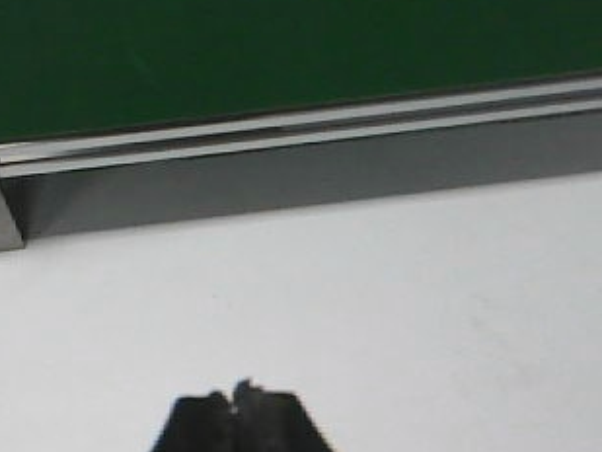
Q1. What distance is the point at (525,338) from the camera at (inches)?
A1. Approx. 14.3 inches

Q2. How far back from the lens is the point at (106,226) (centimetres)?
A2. Approx. 37.0 centimetres

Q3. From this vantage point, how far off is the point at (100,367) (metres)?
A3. Approx. 0.344 metres

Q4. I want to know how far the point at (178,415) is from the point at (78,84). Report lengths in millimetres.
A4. Approx. 228 millimetres

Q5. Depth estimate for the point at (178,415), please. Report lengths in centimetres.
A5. Approx. 10.4 centimetres

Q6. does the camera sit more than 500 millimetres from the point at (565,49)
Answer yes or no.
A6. No

